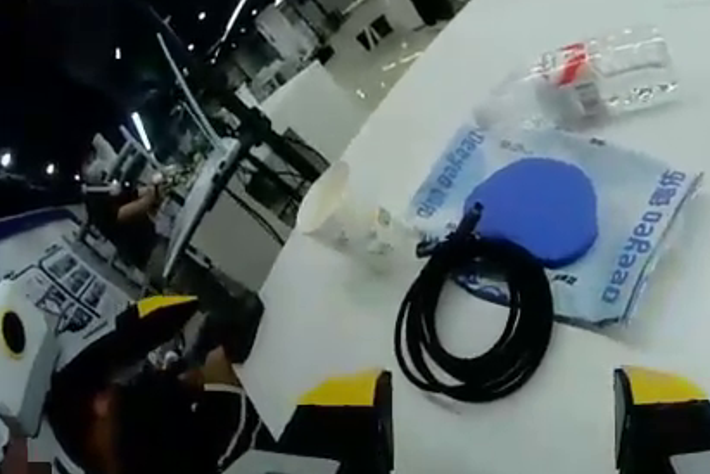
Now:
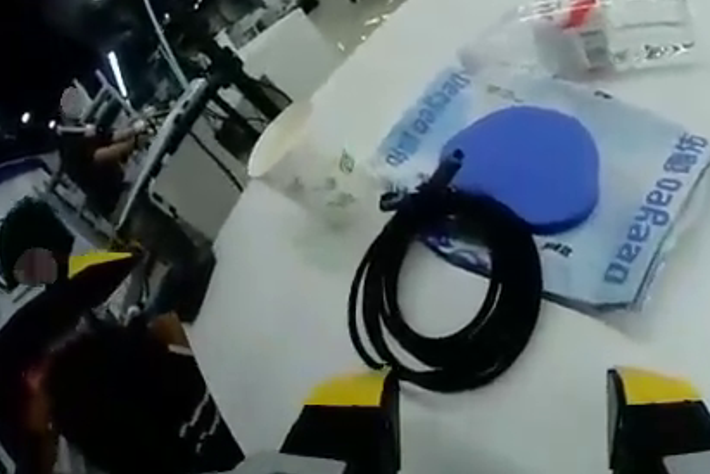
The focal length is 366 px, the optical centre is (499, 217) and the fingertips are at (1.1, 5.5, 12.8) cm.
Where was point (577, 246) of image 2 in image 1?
[581, 275]
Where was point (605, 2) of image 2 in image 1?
[594, 56]
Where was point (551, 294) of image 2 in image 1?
[560, 316]
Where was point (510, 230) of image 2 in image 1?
[526, 267]
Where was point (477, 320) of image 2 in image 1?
[501, 341]
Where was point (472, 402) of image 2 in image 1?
[496, 410]
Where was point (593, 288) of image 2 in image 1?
[593, 308]
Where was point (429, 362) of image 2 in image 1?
[460, 378]
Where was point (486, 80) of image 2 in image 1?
[499, 136]
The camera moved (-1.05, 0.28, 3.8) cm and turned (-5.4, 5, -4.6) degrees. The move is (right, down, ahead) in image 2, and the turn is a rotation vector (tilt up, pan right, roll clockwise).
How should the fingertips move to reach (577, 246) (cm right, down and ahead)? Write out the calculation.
In image 1: (581, 275)
Lens distortion: small
With the camera's turn undone = (581, 275) rotated by (5.4, -5, 4.6) degrees = (544, 244)
Disparity in x = 544 - 577 = -33 px
Pixels from centre = 544 - 499 = 45 px
Depth = (focal length × move right - pixels from centre × move ahead) / disparity = (366 × (-1.05) - 45 × 3.8) / (-33) = (-384.3 - 171) / (-33) = -555.3 / (-33) = 16.8 cm
Right of the camera = (x - centre x) × depth / focal length = (577 - 499) × 16.8 / 366 = 3.6 cm
Down from the camera = (y - centre y) × depth / focal length = (246 - 217) × 16.8 / 366 = 1.3 cm
From the fingertips = (right, down, depth) - fingertips = (3.6, 1.3, 16.8) - (1.1, 5.5, 12.8) = (2.5, -4.2, 4.0) cm
Would the fingertips close on that exact spot? no
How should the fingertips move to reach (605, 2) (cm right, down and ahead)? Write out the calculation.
In image 1: (594, 56)
Lens distortion: too large to triangulate
Estimated depth ≈ 20.0 cm
Right of the camera ≈ 6.8 cm
Down from the camera ≈ -13.9 cm
From the fingertips = (right, down, depth) - fingertips = (6.8, -13.9, 20.0) - (1.1, 5.5, 12.8) = (5.7, -19.4, 7.2) cm
Would the fingertips close on that exact spot? no
